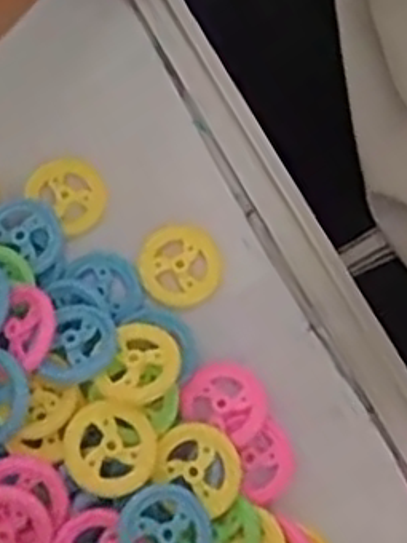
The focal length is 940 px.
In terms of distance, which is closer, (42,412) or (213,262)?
(42,412)

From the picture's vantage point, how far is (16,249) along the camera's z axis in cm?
33.4

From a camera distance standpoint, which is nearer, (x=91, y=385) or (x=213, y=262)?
(x=91, y=385)

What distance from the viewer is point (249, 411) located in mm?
326

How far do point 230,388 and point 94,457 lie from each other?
0.05 metres

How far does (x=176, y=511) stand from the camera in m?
0.30

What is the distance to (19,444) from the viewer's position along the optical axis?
1.008 ft

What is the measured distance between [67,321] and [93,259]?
30 millimetres

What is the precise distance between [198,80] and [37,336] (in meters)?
0.15

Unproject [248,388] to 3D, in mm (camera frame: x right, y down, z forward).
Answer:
(15, 40, 329)

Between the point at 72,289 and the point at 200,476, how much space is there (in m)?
0.08

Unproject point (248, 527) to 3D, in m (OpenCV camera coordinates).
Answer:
(0.014, 0.081, 0.310)

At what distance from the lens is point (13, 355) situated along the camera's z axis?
0.31m

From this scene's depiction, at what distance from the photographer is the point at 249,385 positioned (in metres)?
0.33

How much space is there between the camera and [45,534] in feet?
0.99

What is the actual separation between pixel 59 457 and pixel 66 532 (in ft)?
0.07

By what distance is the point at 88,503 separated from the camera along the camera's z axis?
12.02 inches

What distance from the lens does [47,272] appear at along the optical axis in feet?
1.09

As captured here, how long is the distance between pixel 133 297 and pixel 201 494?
2.83 inches

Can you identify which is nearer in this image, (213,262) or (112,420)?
(112,420)

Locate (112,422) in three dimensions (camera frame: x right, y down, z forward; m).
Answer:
(-0.030, 0.048, 0.307)
